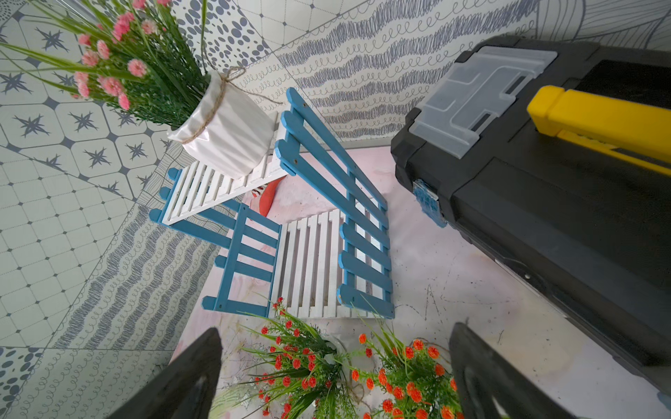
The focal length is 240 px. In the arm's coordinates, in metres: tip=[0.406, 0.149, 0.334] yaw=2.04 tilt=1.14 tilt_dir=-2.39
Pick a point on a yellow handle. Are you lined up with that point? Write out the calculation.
Yellow handle: at (606, 128)
Spot straight below the gripper: (433, 360)
Gap right in the picture ≈ 0.153 m
Gap up in the picture ≈ 0.111 m
Picture right, in the arm's axes = (cos(yaw), sin(yaw)) = (cos(2.04), sin(2.04)) = (-0.452, 0.892)
Picture up, in the arm's axes = (-sin(yaw), cos(yaw)) = (-0.892, -0.452)
Move = gap right × picture right + gap up × picture up = 0.153 × (-0.452, 0.892) + 0.111 × (-0.892, -0.452) = (-0.168, 0.086) m
Target = tip + move = (0.406, 0.149) + (-0.168, 0.086) = (0.238, 0.235) m
Length of the move = √((-0.168)² + 0.086²) = 0.189 m
Lined up (within 0.02 m)? 0.189 ≥ 0.02, so no
